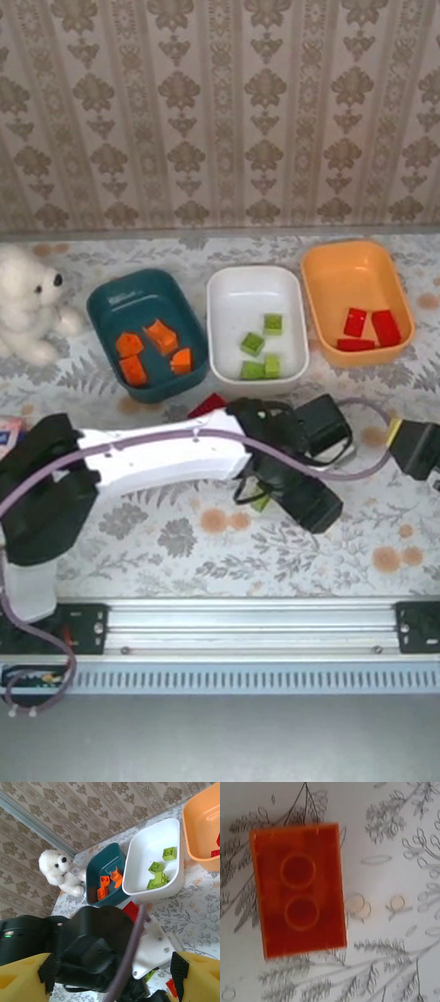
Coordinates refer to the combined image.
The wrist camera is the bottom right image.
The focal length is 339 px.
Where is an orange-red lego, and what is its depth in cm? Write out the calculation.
Position in the image: (297, 889)
Endpoints: (293, 826), (307, 951)
Size in pixels = √((307 − 293)² + (951 − 826)²) = 126 px
Actual size ≈ 4.7 cm
Distance from the camera = focal length × actual size ÷ size in pixels = 339 × 4.7 ÷ 126 = 12.6 cm
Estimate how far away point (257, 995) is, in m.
0.152
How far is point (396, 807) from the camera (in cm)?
14.6
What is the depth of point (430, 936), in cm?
16.1
